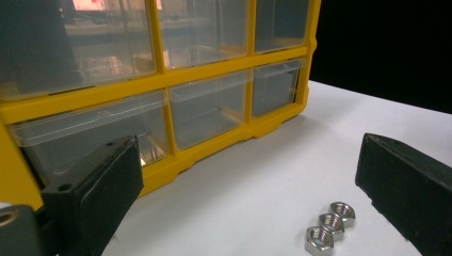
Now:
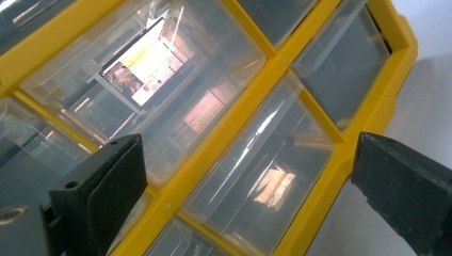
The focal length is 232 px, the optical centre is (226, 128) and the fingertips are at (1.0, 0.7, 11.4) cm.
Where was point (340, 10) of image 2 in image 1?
[288, 62]
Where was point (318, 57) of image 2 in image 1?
[267, 73]
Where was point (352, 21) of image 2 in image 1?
[289, 71]
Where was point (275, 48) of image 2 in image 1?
[254, 53]
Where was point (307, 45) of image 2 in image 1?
[267, 64]
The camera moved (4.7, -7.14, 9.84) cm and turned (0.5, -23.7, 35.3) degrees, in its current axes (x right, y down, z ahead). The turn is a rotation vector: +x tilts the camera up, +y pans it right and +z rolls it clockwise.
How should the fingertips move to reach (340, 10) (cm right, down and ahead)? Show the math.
In image 1: (288, 62)
Lens distortion: small
Corrected for the turn = (288, 62) rotated by (-0.5, 23.7, -35.3) degrees = (339, -7)
Disparity in y = -7 - 10 = -17 px
Pixels from centre = -7 - 128 = -135 px
Depth = (focal length * move down - pixels from centre * move ahead) / disparity = (232 * (-7.14) - (-135) * 9.84) / (-17) = (-1656.48 - (-1328.4)) / (-17) = -328.08 / (-17) = 19.3 cm
Right of the camera: about 9.7 cm
Down from the camera: about -9.9 cm
From the fingertips = (right, down, depth) - fingertips = (9.7, -9.9, 19.3) - (1.0, 0.7, 11.4) = (8.7, -10.6, 7.9) cm
Between the fingers? no
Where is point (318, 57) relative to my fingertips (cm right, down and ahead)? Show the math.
In image 1: (267, 73)
Lens distortion: small
Corrected for the turn = (267, 73) rotated by (-0.5, 23.7, -35.3) degrees = (325, 21)
Disparity in y = 21 - 57 = -36 px
Pixels from centre = 21 - 128 = -107 px
Depth = (focal length * move down - pixels from centre * move ahead) / disparity = (232 * (-7.14) - (-107) * 9.84) / (-36) = (-1656.48 - (-1052.88)) / (-36) = -603.6 / (-36) = 16.8 cm
Right of the camera = (x - centre x) * depth / focal length = (318 - 226) * 16.8 / 232 = 6.7 cm
Down from the camera = (y - centre y) * depth / focal length = (57 - 128) * 16.8 / 232 = -5.1 cm
From the fingertips = (right, down, depth) - fingertips = (6.7, -5.1, 16.8) - (1.0, 0.7, 11.4) = (5.7, -5.8, 5.4) cm
Between the fingers? no
